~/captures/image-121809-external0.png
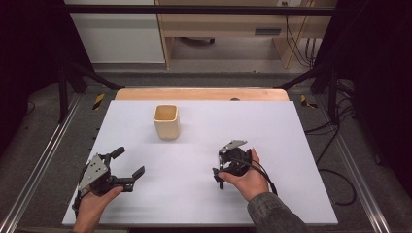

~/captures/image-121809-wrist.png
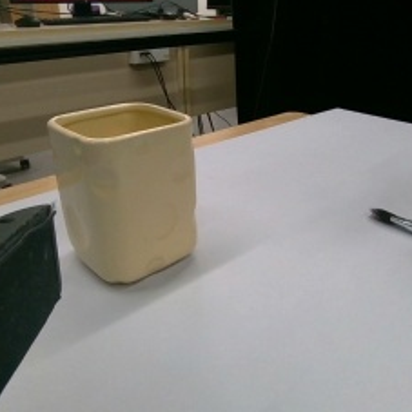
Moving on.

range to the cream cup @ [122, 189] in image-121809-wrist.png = 24.2 centimeters
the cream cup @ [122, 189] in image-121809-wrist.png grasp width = 9.9 centimeters
